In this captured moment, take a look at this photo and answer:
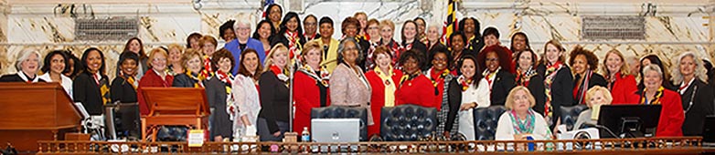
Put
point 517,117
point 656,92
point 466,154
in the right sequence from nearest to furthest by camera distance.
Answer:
point 466,154, point 517,117, point 656,92

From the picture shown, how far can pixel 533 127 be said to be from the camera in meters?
7.25

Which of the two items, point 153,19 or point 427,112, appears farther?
point 153,19

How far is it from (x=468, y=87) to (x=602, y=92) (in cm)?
146

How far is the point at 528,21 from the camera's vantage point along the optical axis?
11383mm

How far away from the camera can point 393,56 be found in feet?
31.1

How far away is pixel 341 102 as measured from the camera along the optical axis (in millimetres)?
8133

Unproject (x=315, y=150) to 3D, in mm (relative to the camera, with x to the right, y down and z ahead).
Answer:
(-330, 584, 6254)

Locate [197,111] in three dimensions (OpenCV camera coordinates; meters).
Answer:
(-1.35, 0.29, 6.63)

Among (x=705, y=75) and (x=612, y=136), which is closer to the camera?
(x=612, y=136)

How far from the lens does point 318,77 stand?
28.0 ft

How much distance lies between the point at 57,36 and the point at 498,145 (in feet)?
24.4

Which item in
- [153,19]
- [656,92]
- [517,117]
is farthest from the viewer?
[153,19]

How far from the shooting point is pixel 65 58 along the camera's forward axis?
9305 millimetres

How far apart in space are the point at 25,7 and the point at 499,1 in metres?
6.83

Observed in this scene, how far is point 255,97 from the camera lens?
8375 millimetres

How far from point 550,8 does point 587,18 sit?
0.58 meters

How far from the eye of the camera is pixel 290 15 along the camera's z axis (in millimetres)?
9547

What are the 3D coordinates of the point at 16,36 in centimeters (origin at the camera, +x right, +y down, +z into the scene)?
(-491, -60, 1135)

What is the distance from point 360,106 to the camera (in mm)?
8195

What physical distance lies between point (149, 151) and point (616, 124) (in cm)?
386

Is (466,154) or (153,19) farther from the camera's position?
(153,19)

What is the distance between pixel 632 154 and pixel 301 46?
15.0 feet
